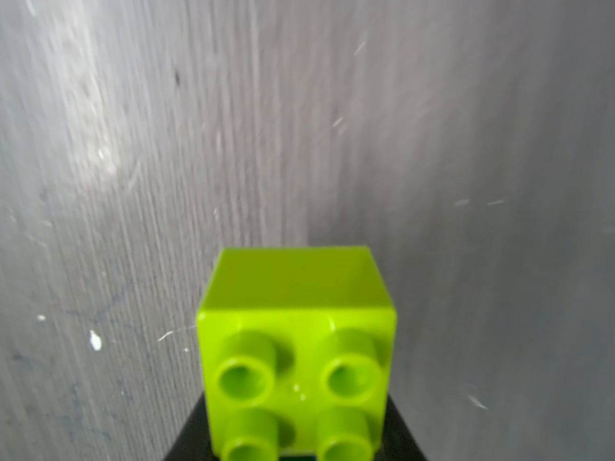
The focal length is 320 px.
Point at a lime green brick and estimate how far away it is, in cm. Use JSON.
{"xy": [296, 314], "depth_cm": 6.0}
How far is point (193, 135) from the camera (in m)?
0.112
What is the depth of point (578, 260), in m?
0.138
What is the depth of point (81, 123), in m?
0.109
